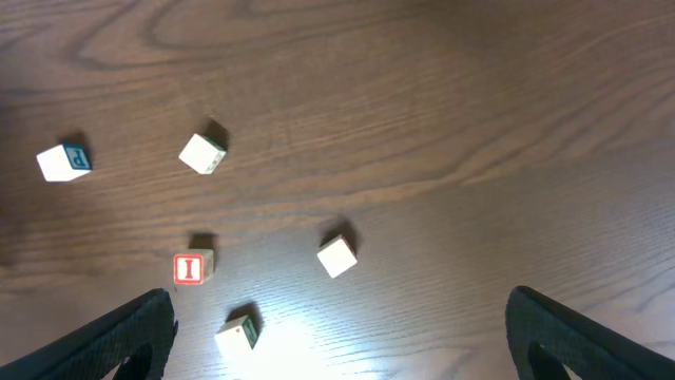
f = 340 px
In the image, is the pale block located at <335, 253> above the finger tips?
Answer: Yes.
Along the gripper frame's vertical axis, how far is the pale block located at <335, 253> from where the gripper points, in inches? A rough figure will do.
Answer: In gripper coordinates, the vertical correction needed to align with the pale block located at <335, 253> is 5 inches down.
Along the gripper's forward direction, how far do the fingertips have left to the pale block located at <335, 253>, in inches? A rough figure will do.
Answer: Close to 8 inches.
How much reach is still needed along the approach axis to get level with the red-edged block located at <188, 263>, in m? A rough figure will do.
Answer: It's 0.21 meters.
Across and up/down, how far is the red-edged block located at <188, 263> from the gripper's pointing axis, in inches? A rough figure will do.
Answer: It's 6 inches to the left and 6 inches down in the gripper's frame.
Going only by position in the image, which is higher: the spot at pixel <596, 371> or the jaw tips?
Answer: The jaw tips are higher in the image.
